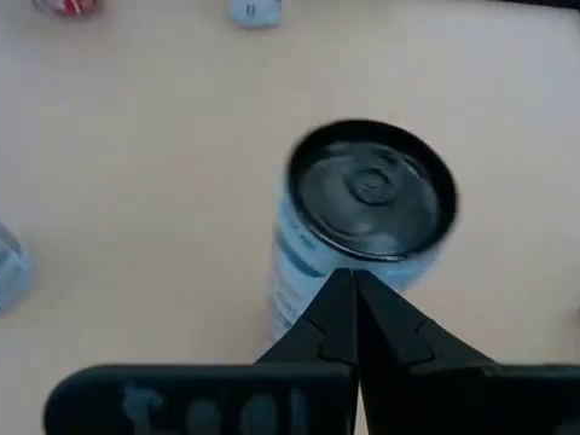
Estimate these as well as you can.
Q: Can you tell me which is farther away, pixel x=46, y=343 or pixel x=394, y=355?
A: pixel x=46, y=343
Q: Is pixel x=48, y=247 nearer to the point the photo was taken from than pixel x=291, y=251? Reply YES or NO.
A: NO
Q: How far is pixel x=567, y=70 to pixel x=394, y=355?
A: 538 millimetres
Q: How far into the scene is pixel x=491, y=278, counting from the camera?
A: 287 millimetres
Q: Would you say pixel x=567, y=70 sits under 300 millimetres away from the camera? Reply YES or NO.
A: NO
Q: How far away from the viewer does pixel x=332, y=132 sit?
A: 133 millimetres
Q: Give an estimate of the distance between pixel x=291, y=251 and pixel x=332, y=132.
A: 43 millimetres
